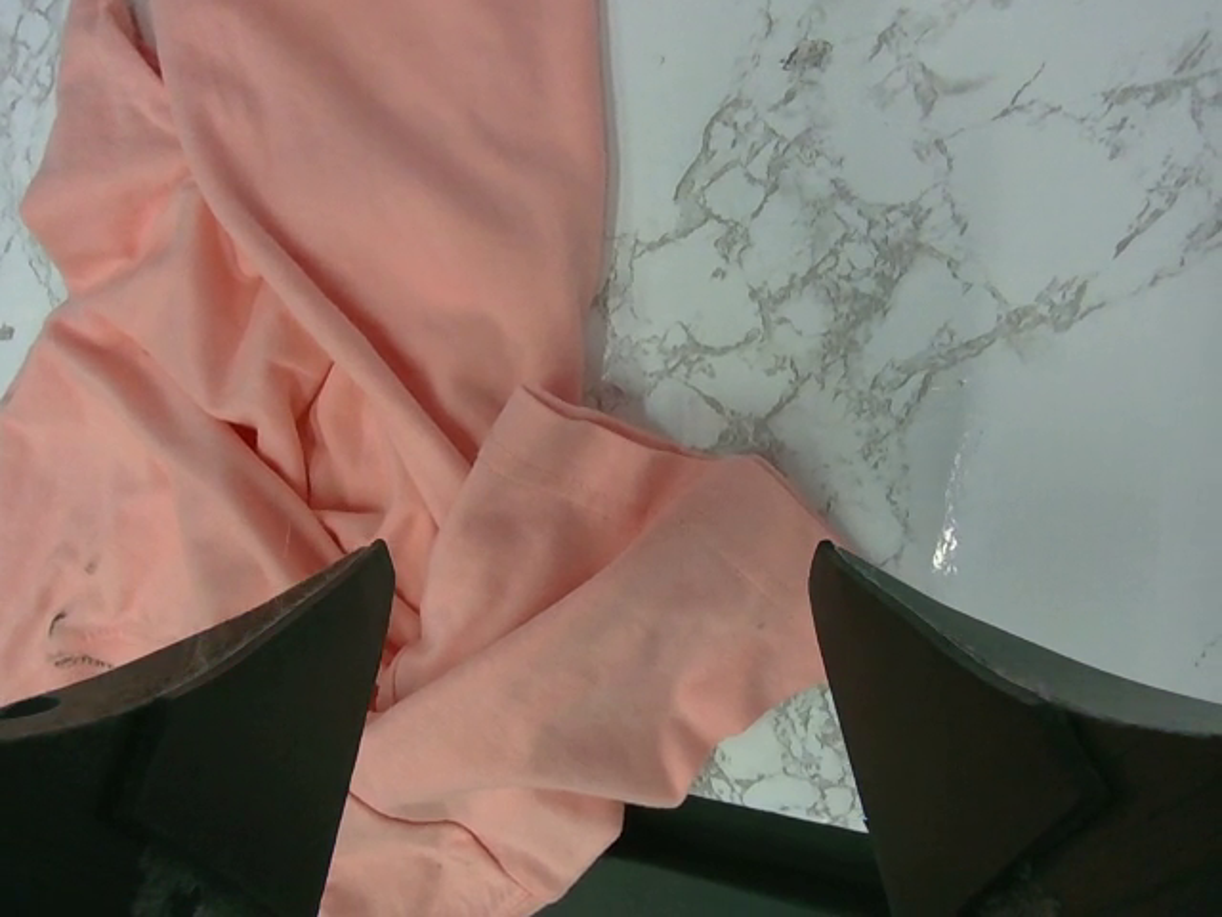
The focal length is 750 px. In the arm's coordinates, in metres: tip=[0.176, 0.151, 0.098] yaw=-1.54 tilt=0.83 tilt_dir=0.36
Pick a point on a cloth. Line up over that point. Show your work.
Cloth: pixel (316, 214)
Going straight down, the gripper lands at: (677, 512)
Error right in the image ~ -0.115 m
Error up in the image ~ 0.090 m
Image right, in the arm's axes = (cos(yaw), sin(yaw)) = (cos(-1.54), sin(-1.54)) = (0.031, -1.000)
Image up, in the arm's axes = (-sin(yaw), cos(yaw)) = (1.000, 0.031)
Move = error right * image right + error up * image up = -0.115 * (0.031, -1.000) + 0.090 * (1.000, 0.031) = (0.086, 0.118) m
New position = tip + move = (0.176, 0.151) + (0.086, 0.118) = (0.262, 0.269) m
Length of the move = sqrt(0.086**2 + 0.118**2) = 0.146 m
Already lined up (within 0.02 m)? 0.146 >= 0.02, so no
